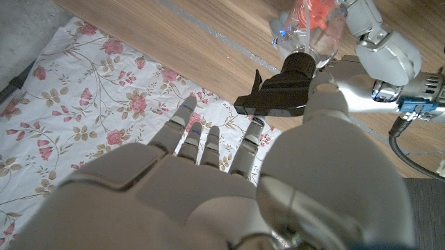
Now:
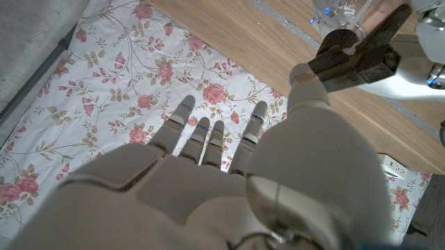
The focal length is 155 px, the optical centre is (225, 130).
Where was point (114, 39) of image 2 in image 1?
[79, 75]
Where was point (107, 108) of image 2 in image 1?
[69, 149]
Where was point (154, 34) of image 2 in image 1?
[125, 68]
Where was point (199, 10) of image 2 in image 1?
[171, 45]
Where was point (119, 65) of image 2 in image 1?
[86, 101]
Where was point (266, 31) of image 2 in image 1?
[236, 63]
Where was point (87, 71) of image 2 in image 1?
[46, 111]
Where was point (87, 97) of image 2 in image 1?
[45, 139]
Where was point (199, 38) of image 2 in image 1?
[172, 70]
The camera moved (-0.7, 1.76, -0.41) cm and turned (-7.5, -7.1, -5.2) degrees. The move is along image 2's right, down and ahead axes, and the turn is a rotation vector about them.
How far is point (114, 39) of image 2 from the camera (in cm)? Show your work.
Match in image 1: (79, 75)
Lens distortion: small, but non-square pixels can throw off triangulation
Estimated depth ~ 53.4 cm
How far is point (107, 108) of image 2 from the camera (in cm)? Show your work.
Match in image 1: (69, 149)
Lens distortion: small
Without the rotation = (69, 149) rotated by (7.5, 7.1, 5.2) degrees = (104, 116)
Disparity in y = 116 - 108 = 8 px, too small to triangulate
Estimated depth ~ 53.1 cm
